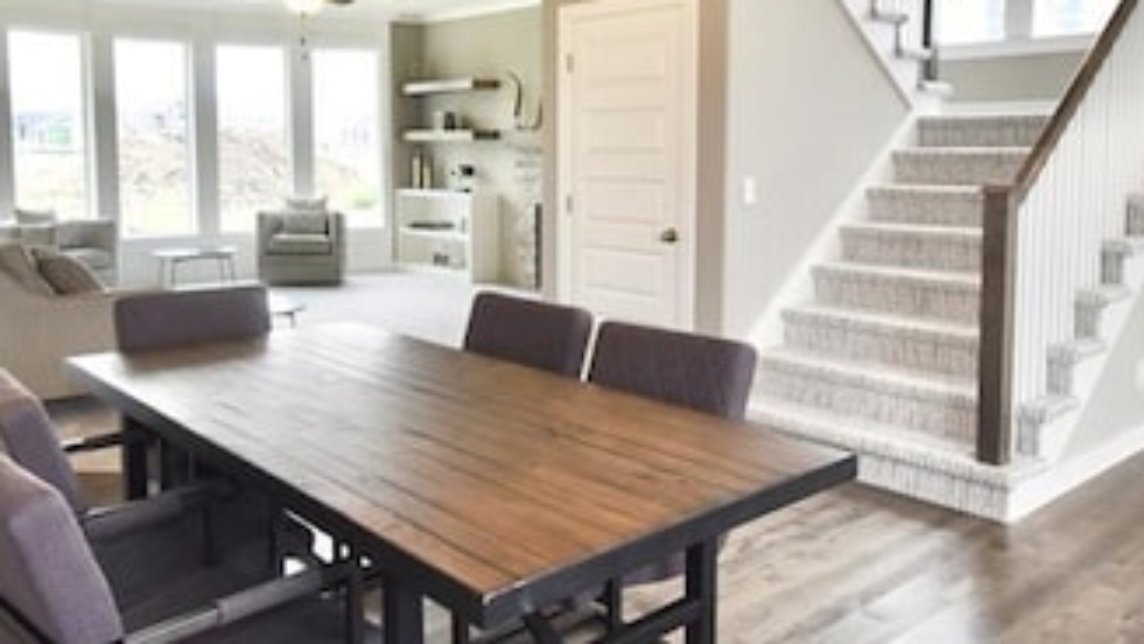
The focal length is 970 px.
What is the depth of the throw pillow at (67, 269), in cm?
514.1
